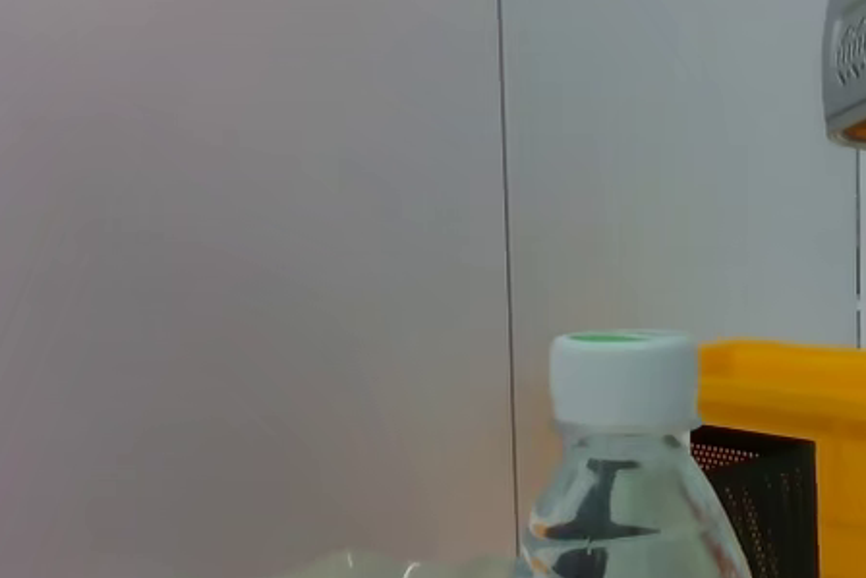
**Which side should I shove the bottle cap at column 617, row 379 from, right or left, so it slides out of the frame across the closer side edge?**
Left.

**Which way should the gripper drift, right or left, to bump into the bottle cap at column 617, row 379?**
Right.

